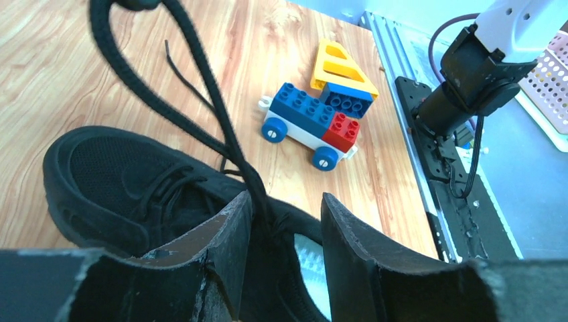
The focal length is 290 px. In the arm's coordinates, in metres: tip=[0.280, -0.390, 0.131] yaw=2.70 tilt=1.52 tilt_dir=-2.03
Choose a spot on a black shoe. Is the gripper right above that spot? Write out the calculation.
Black shoe: at (132, 192)
Going straight down, the gripper lands at: (279, 209)
Offset right in the picture ≈ -0.082 m
Offset up in the picture ≈ 0.013 m
Picture right, in the arm's axes = (cos(yaw), sin(yaw)) = (cos(2.70), sin(2.70)) = (-0.904, 0.427)
Picture up, in the arm's axes = (-sin(yaw), cos(yaw)) = (-0.427, -0.904)
Move = offset right × picture right + offset up × picture up = -0.082 × (-0.904, 0.427) + 0.013 × (-0.427, -0.904) = (0.069, -0.047) m
Goal = tip + move = (0.280, -0.390) + (0.069, -0.047) = (0.349, -0.437) m
Length of the move = √(0.069² + (-0.047)²) = 0.083 m
Lined up (within 0.02 m)? 0.083 ≥ 0.02, so no
